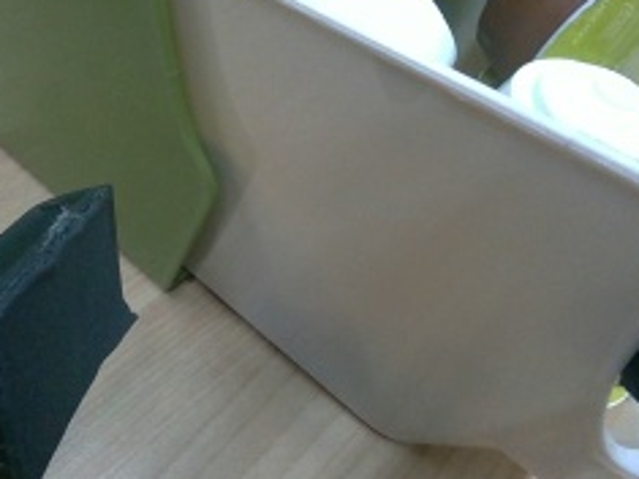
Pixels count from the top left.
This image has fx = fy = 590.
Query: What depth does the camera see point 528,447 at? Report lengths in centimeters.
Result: 10.3
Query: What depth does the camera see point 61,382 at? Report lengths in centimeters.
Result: 7.8
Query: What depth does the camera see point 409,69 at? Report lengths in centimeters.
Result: 7.3
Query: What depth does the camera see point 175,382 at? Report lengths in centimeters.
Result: 17.0
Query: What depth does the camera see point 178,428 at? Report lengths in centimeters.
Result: 16.1
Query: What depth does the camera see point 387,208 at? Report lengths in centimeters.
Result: 9.1
